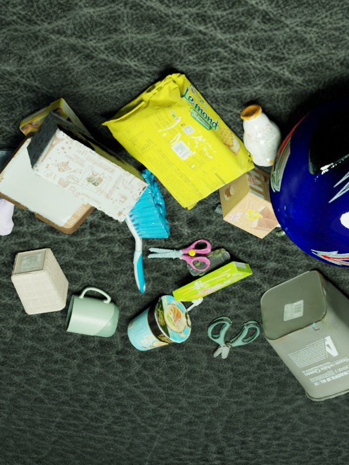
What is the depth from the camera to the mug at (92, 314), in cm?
134.0
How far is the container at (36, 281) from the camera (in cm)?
124.9
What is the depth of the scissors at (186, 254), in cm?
122.8
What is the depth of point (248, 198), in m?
1.048
